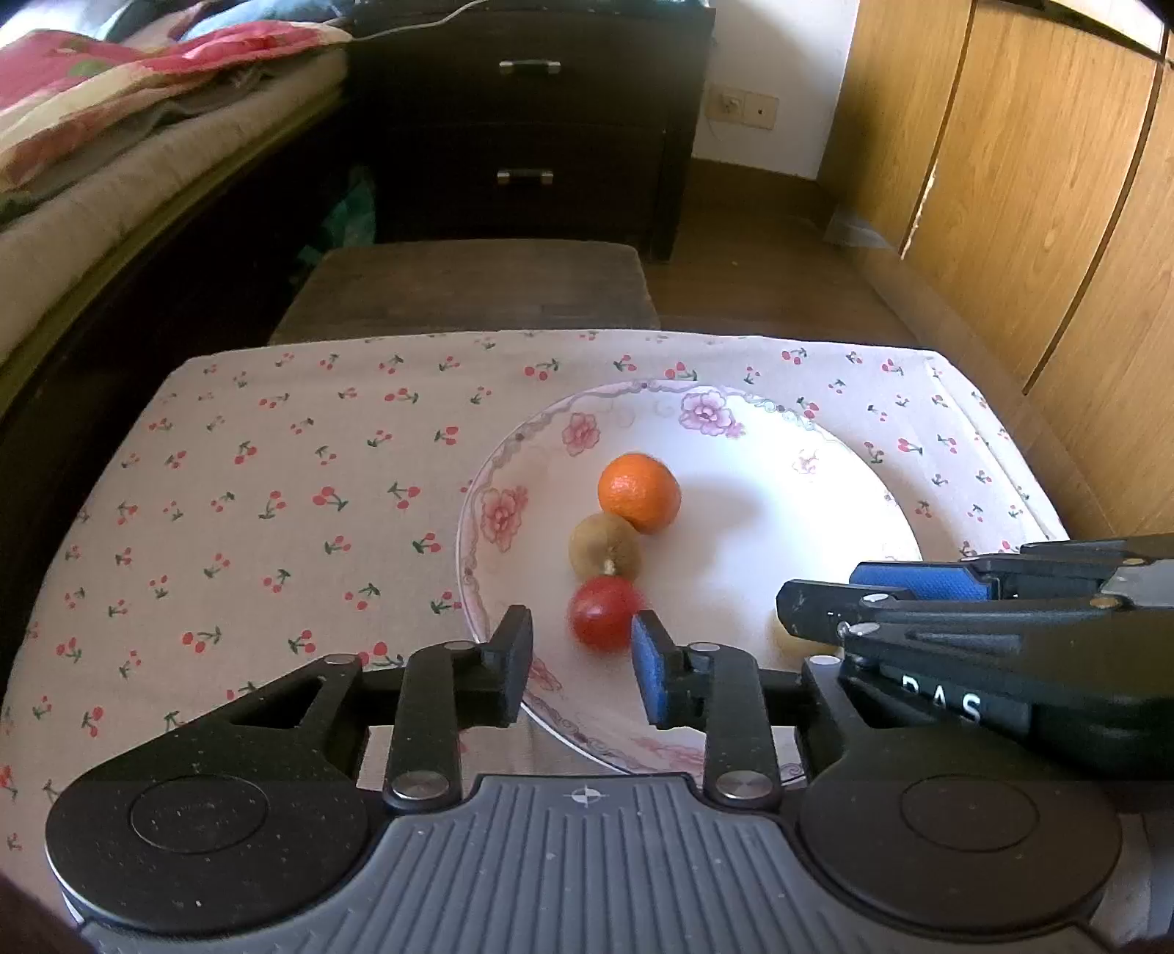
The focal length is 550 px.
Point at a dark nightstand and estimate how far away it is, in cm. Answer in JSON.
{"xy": [519, 117], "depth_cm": 71.8}
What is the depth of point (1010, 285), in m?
0.618
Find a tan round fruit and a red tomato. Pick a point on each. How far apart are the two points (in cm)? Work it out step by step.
Tan round fruit: pixel (605, 544), depth ≈ 20.3 cm
Red tomato: pixel (601, 610), depth ≈ 18.3 cm
Difference across the image ≈ 2.1 cm
Depth difference = 20.3 - 18.3 = 2.0 cm
Straight-line distance = sqrt(difference across the image^2 + depth difference^2) = sqrt(2.1^2 + 2.0^2) = 2.9 cm
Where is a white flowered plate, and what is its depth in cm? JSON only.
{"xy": [776, 501], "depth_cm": 24.7}
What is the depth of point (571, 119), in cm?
72.9
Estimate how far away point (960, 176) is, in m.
0.666
